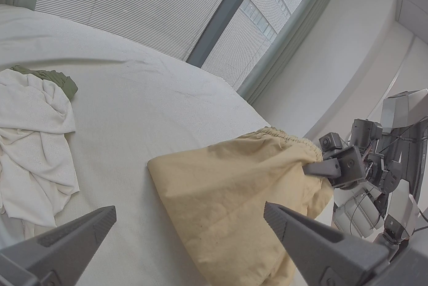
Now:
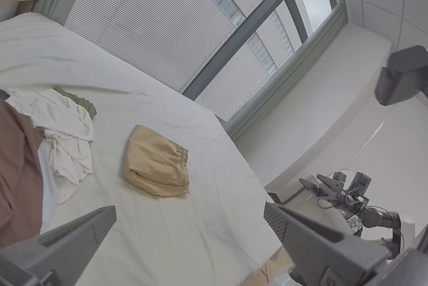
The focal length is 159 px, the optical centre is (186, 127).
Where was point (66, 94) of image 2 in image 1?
[29, 71]
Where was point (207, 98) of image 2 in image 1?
[212, 67]
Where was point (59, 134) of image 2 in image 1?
[5, 132]
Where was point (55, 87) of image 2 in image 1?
[14, 66]
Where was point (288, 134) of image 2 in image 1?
[307, 92]
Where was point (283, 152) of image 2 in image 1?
[303, 112]
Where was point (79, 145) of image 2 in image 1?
[45, 145]
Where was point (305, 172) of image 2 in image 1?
[326, 130]
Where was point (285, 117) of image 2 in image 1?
[300, 74]
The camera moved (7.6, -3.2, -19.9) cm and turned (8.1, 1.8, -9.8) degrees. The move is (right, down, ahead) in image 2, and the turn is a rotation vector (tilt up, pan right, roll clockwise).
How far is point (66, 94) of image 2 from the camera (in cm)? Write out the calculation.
In image 1: (29, 71)
Lens distortion: too large to triangulate
Depth ≈ 45.9 cm
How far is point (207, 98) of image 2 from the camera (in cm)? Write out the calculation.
In image 1: (212, 67)
Lens distortion: small
Without the rotation = (212, 67) rotated by (-8.1, -1.8, 9.8) degrees = (214, 96)
Disparity in x = 214 - 207 = 7 px, too small to triangulate
Depth ≈ 178.0 cm
